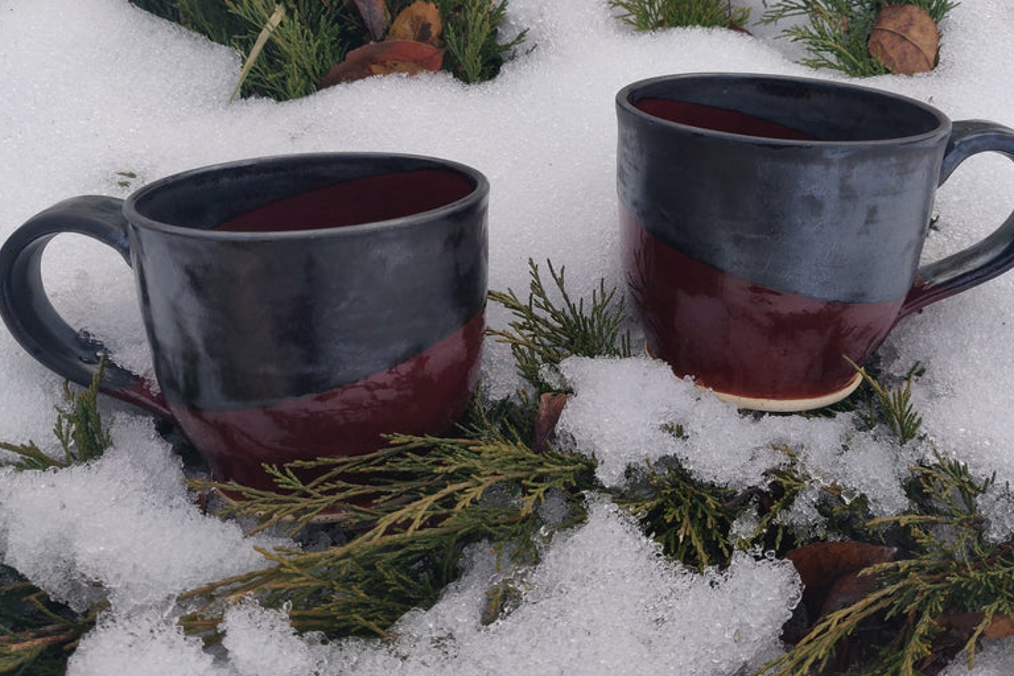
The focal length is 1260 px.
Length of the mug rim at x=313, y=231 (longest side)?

93 mm

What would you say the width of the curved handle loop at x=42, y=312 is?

38 mm

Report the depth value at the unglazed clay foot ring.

364 mm

